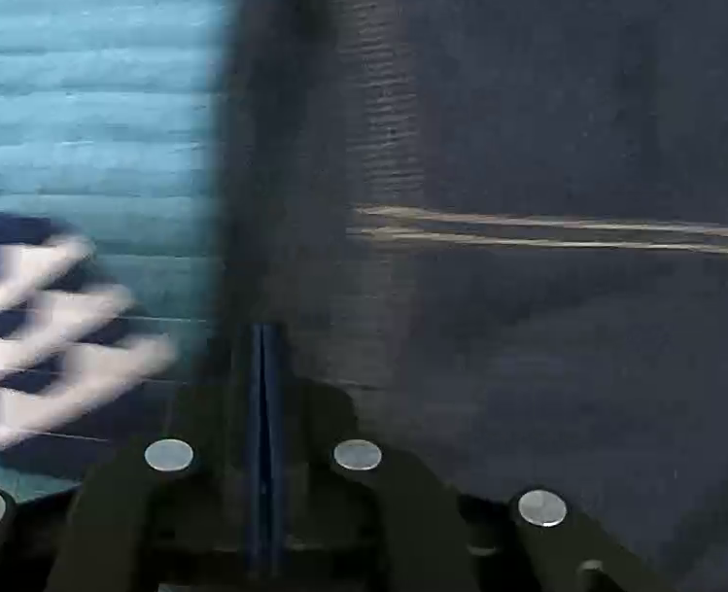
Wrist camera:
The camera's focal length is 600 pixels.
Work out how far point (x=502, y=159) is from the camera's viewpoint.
16.7 cm
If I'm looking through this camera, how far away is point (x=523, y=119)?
17.2 cm
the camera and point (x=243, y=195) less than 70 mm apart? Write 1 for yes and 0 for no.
0
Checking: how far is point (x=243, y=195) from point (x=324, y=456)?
9.5 cm
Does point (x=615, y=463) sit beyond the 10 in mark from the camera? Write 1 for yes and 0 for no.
0
